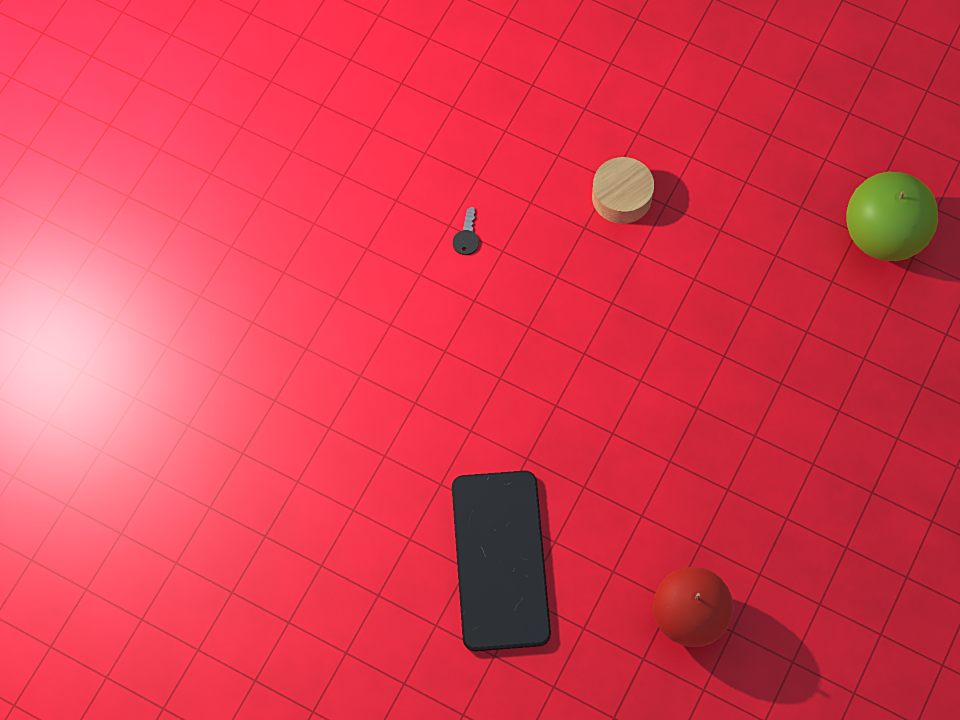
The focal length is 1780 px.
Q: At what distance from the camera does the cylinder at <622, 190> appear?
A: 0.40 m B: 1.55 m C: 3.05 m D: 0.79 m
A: B
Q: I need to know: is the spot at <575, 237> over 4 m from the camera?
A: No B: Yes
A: A
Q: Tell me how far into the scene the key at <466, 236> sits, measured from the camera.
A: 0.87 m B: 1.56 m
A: B
